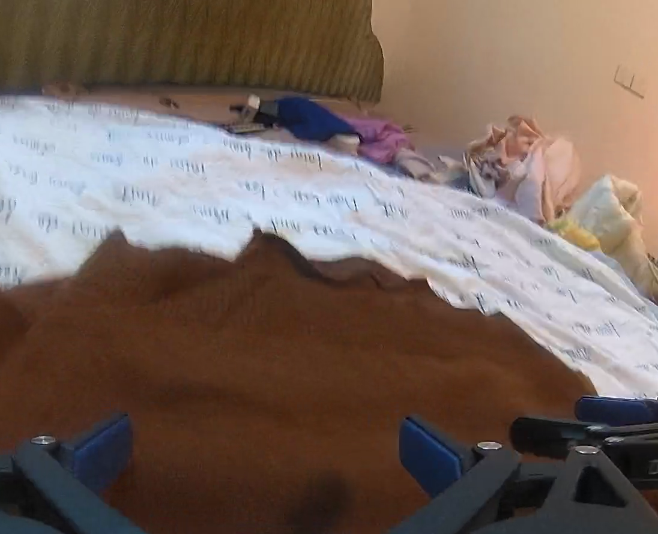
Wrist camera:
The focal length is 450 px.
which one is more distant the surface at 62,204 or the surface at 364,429 the surface at 62,204
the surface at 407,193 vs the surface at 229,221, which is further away the surface at 407,193
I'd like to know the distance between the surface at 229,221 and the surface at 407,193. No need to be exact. 0.28 m
